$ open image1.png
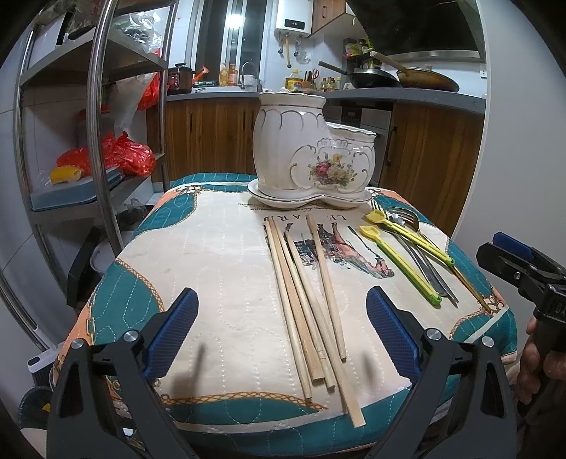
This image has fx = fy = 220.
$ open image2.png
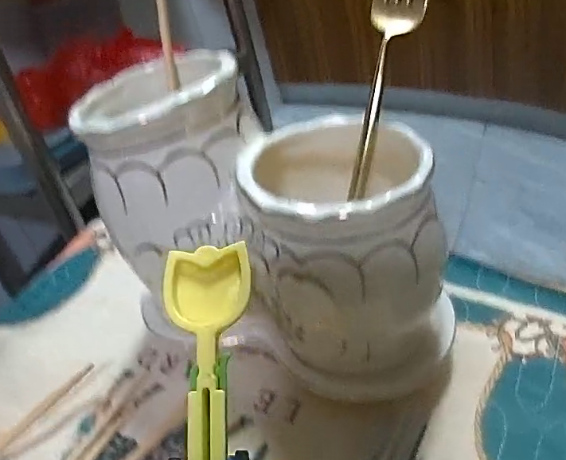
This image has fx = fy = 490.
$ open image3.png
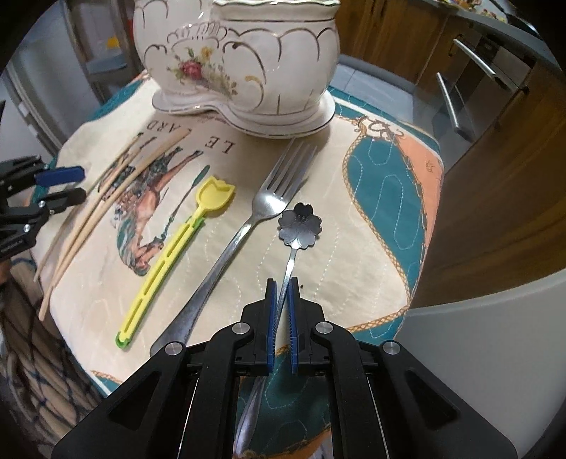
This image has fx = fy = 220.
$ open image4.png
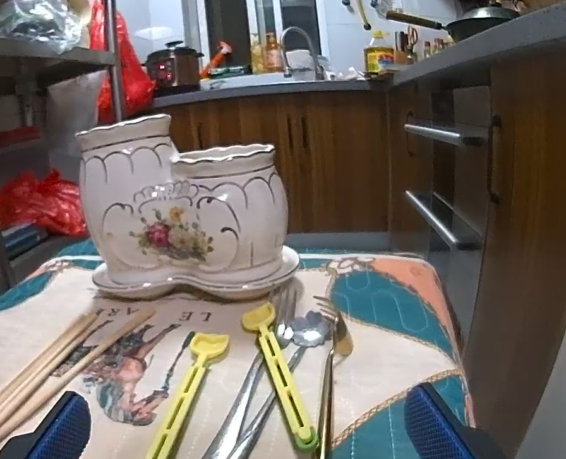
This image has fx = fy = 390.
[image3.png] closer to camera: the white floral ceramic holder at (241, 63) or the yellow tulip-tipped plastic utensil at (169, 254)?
The white floral ceramic holder.
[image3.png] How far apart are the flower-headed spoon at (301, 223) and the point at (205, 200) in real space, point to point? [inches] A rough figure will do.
3 inches.
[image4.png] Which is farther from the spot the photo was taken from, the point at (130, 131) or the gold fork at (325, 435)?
The point at (130, 131).
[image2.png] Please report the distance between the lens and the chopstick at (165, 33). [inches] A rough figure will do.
10 inches.
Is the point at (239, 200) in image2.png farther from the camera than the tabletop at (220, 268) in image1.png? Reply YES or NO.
YES.
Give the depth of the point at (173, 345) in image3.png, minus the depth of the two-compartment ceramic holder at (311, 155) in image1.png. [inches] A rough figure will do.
-7 inches.
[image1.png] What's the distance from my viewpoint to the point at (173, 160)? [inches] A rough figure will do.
60 inches.
